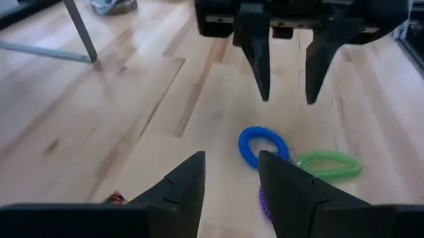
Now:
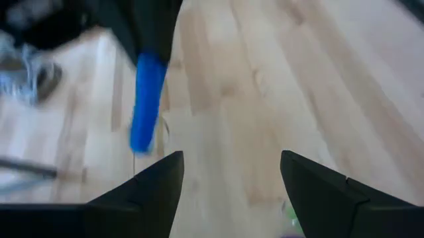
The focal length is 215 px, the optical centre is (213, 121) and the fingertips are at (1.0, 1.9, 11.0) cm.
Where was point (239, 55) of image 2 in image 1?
[293, 58]
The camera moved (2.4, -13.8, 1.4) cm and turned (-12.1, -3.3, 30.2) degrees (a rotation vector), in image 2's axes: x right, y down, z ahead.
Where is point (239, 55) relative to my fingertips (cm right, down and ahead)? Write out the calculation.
Match in image 1: (293, 58)
Lens distortion: small
Without the rotation = (293, 58) rotated by (12.1, 3.3, -30.2) degrees = (255, -36)
Disparity in y = -36 - 55 = -91 px
Pixels from centre = -36 - 121 = -157 px
Depth = (focal length * move down - pixels from centre * move ahead) / disparity = (215 * (-13.8) - (-157) * 1.4) / (-91) = (-2967 - (-219.8)) / (-91) = -2747.2 / (-91) = 30.2 cm
Right of the camera = (x - centre x) * depth / focal length = (239 - 213) * 30.2 / 215 = 3.7 cm
Down from the camera = (y - centre y) * depth / focal length = (55 - 121) * 30.2 / 215 = -9.3 cm
From the fingertips = (right, down, depth) - fingertips = (3.7, -9.3, 30.2) - (1.0, 1.9, 11.0) = (2.7, -11.2, 19.2) cm
Would the fingertips close on that exact spot? no
